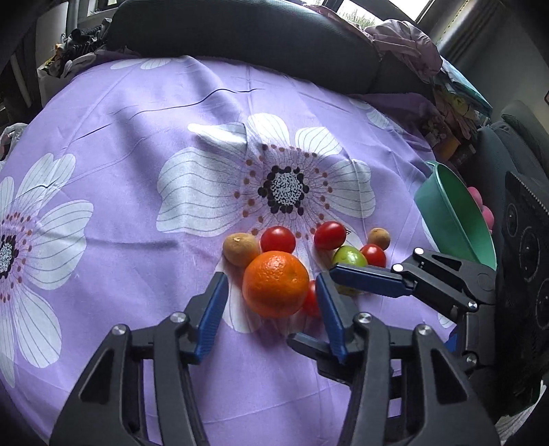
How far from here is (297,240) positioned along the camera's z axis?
187 mm

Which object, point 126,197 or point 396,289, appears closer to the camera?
point 396,289

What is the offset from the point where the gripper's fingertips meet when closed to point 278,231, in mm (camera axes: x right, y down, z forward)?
(3, -30, 31)

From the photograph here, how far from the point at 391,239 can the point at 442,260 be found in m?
0.101

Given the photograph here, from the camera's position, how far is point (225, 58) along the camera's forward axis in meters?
0.359

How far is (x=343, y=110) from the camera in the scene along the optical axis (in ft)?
1.250

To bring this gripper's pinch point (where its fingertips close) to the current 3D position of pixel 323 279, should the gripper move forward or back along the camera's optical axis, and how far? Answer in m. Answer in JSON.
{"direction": "back", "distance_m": 0.023}

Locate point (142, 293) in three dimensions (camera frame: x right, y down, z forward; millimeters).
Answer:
(-82, 43, 107)

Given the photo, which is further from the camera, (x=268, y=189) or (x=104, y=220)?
(x=268, y=189)

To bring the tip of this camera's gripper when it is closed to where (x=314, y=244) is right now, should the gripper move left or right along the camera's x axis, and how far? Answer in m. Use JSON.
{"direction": "right", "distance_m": 0.036}

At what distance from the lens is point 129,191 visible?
0.148m

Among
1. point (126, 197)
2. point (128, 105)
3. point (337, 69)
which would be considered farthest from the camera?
point (337, 69)

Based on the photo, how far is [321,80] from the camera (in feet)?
1.474

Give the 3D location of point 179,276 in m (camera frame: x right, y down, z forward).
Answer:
(-0.057, 0.031, 0.113)

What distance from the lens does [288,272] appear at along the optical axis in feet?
0.412

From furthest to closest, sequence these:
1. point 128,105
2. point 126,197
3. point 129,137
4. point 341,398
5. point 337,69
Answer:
point 337,69
point 128,105
point 129,137
point 126,197
point 341,398

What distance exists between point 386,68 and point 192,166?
654 mm

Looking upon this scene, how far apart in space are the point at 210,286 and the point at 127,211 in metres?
0.101

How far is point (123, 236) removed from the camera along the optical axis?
4.98 inches

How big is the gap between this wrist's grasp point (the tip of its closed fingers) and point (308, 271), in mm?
55

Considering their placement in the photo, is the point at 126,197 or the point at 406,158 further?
the point at 406,158

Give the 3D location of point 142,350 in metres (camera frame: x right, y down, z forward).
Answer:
(-0.054, 0.050, 0.061)

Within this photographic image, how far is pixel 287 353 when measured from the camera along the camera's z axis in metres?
0.128

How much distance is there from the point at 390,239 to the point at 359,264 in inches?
3.67

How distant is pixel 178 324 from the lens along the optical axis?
0.071 metres

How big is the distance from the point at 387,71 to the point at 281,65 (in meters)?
0.338

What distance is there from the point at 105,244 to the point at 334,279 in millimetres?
172
